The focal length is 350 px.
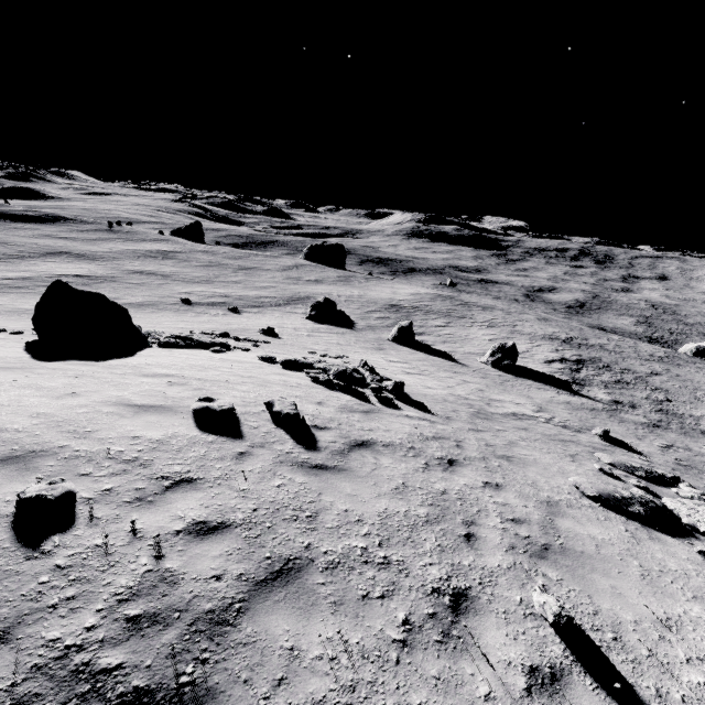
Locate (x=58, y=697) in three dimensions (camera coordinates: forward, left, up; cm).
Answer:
(259, 216, -254)

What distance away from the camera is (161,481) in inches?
203

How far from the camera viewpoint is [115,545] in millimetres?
3908

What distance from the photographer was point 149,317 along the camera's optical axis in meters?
31.8

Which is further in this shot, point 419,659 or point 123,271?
point 123,271

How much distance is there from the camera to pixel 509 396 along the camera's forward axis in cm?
2069

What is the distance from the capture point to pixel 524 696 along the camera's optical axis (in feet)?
11.3

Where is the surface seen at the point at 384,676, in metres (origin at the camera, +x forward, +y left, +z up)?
(3.31, -0.31, -3.05)

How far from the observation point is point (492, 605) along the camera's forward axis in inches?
175

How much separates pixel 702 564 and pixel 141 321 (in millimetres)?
33814

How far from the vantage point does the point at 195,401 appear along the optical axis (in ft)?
25.7

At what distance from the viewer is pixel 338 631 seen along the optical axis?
3512mm

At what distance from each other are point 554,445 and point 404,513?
365 inches

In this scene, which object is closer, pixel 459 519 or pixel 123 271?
pixel 459 519

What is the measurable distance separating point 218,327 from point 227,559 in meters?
27.6

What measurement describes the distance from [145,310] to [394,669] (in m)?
39.6

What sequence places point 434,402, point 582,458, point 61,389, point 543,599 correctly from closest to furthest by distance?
point 543,599, point 61,389, point 582,458, point 434,402

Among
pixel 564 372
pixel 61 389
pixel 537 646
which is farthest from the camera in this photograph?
pixel 564 372

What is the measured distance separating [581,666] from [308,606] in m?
3.09

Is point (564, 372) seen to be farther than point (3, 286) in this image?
No

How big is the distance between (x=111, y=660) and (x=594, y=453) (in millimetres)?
14953

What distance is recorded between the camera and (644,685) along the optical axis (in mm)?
3854

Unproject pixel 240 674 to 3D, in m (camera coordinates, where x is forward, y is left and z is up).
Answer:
(3.03, 0.96, -2.77)
